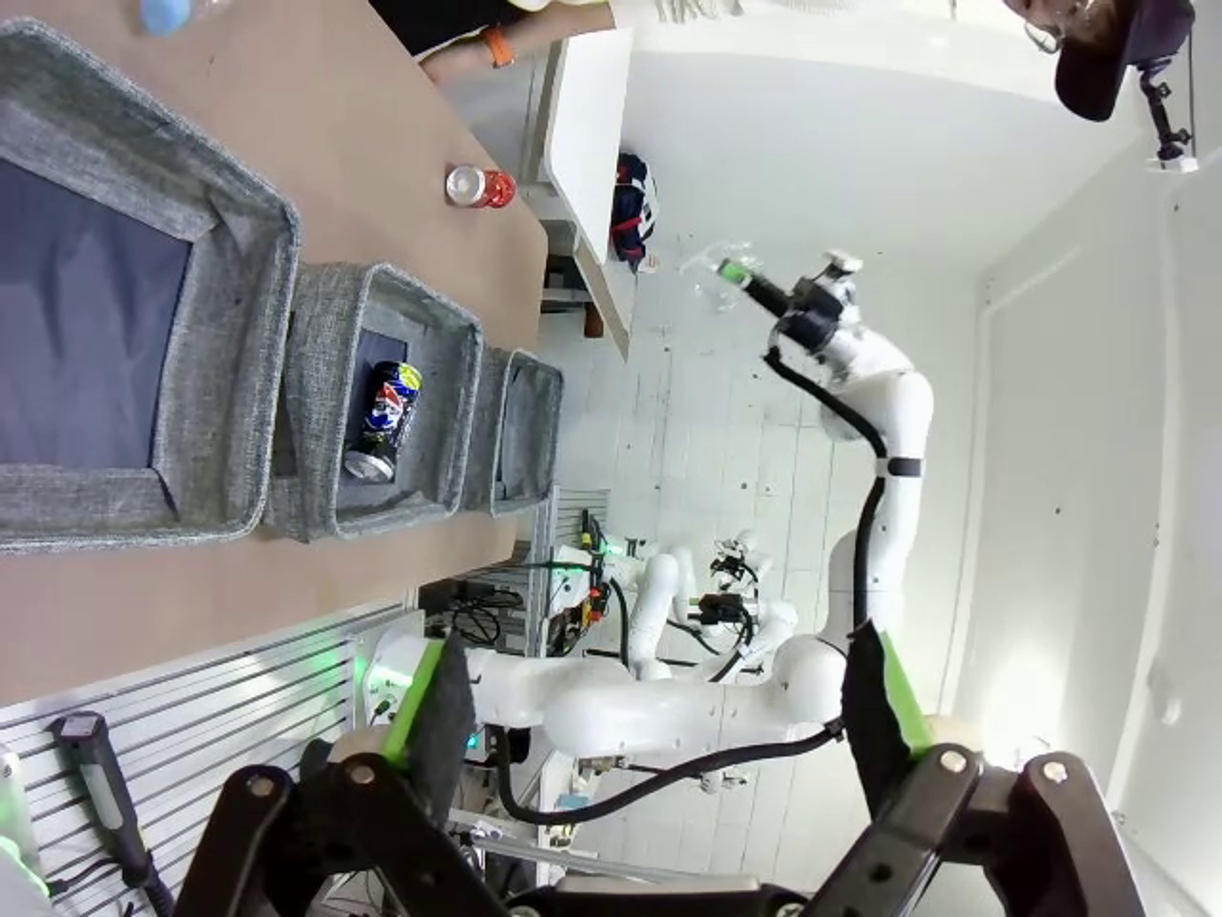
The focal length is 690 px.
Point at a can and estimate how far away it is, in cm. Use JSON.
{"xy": [371, 459], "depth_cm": 62.1}
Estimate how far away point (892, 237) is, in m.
3.13
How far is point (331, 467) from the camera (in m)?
0.49
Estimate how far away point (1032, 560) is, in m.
2.59
